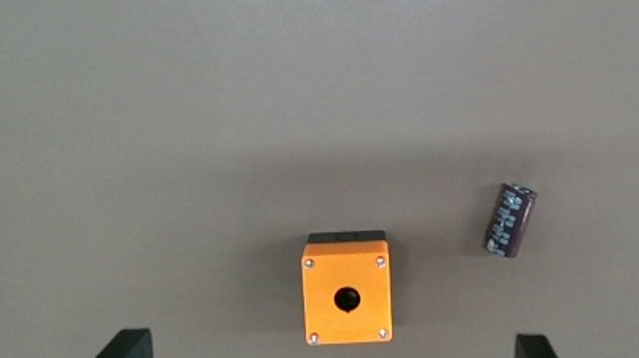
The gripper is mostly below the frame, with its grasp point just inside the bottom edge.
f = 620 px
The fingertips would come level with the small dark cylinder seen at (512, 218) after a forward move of 14.7 in.
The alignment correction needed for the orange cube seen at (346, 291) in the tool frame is 0.6 in left and 4.8 in down.
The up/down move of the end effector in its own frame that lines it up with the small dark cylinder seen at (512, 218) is 2.6 in down.
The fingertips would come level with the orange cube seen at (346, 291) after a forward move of 13.6 in.
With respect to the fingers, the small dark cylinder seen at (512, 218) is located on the right.
